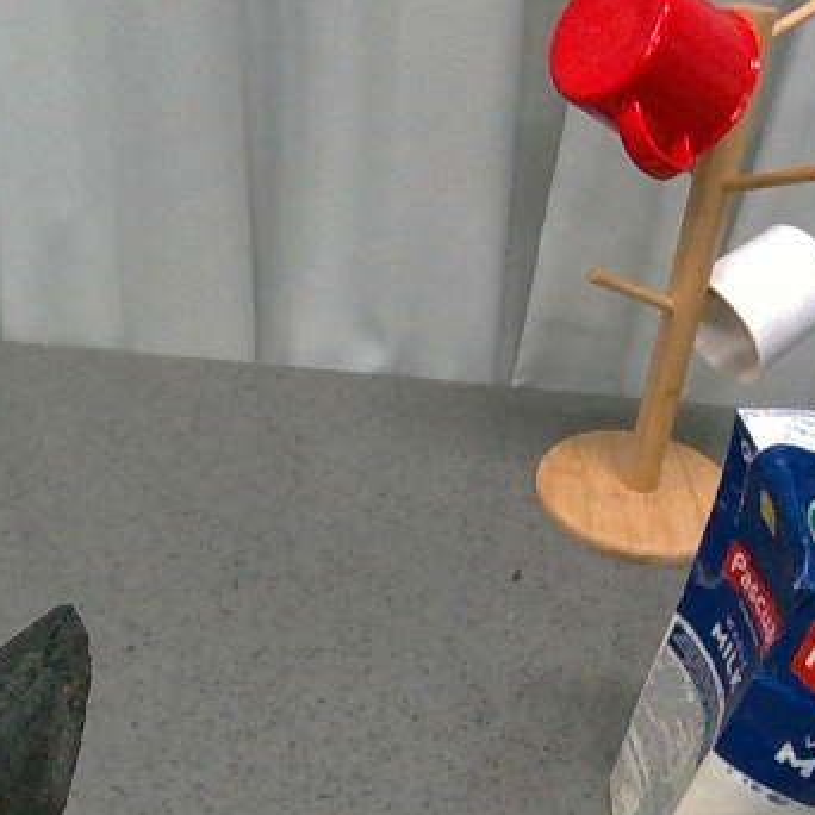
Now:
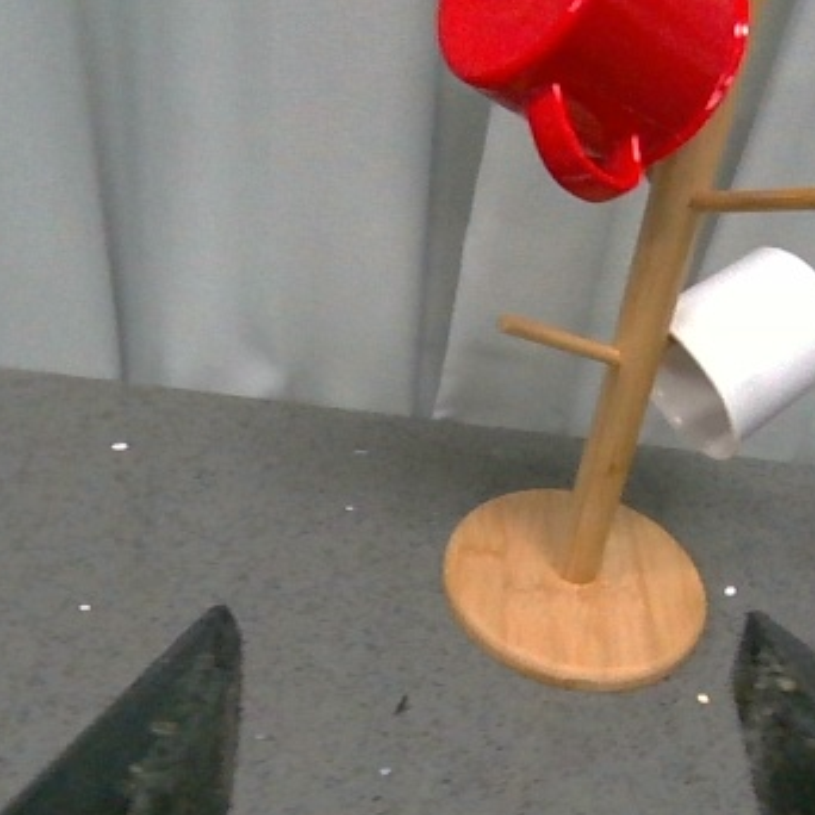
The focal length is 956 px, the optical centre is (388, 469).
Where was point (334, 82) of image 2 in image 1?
[440, 116]
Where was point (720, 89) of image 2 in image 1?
[742, 105]
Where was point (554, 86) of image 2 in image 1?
[634, 103]
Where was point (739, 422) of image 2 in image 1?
[765, 353]
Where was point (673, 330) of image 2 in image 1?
[711, 284]
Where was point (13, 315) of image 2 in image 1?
[172, 310]
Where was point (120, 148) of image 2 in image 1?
[266, 174]
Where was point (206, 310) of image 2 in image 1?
[328, 302]
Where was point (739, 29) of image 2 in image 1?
[754, 64]
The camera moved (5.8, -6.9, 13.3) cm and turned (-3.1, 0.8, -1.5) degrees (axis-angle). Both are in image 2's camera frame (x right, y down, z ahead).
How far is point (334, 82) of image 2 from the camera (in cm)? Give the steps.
Match in image 1: (440, 116)
Lens distortion: small
Without the rotation = (440, 116) rotated by (3.1, -0.8, 1.5) degrees = (438, 58)
Shift in x = 438 - 334 = 104 px
Pixels from centre = 438 - 388 = 50 px
Depth = (focal length · move right - pixels from centre · move ahead) / shift = (956 · 5.8 - 50 · 13.3) / 104 = (5544.8 - 665) / 104 = 4879.8 / 104 = 46.9 cm
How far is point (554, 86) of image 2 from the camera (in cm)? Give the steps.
Match in image 1: (634, 103)
Lens distortion: small
Without the rotation = (634, 103) rotated by (3.1, -0.8, 1.5) degrees = (636, 50)
Shift in x = 636 - 554 = 82 px
Pixels from centre = 636 - 388 = 248 px
Depth = (focal length · move right - pixels from centre · move ahead) / shift = (956 · 5.8 - 248 · 13.3) / 82 = (5544.8 - 3298.4) / 82 = 2246.4 / 82 = 27.4 cm
